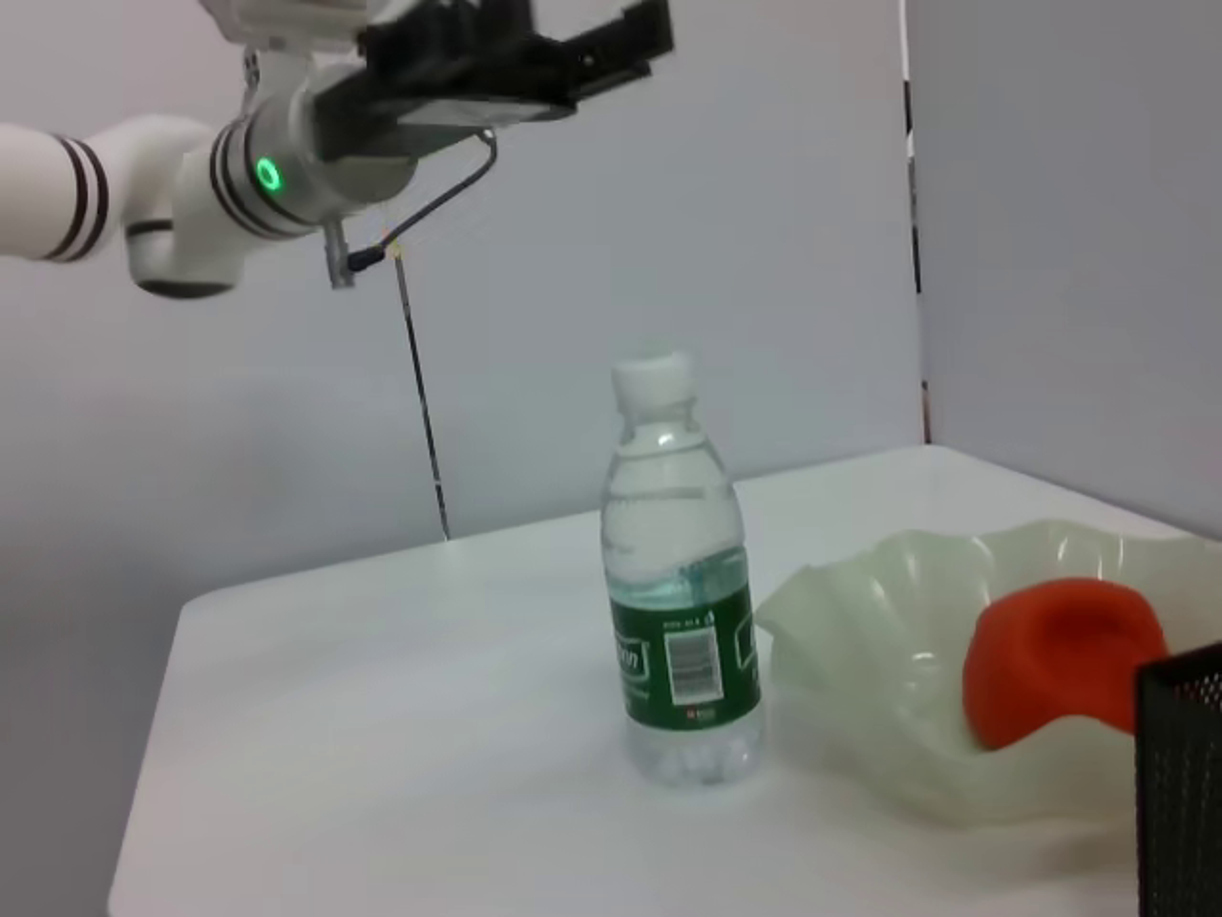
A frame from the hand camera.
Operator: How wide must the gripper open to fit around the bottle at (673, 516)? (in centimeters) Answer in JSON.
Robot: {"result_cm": 5.7}
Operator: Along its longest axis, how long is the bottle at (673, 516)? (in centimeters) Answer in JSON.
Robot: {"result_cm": 17.7}
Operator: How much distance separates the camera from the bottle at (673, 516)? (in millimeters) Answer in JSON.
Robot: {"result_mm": 461}
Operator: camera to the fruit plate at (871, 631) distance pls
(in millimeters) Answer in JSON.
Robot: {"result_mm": 550}
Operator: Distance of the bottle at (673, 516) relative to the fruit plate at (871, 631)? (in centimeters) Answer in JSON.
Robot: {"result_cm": 14.5}
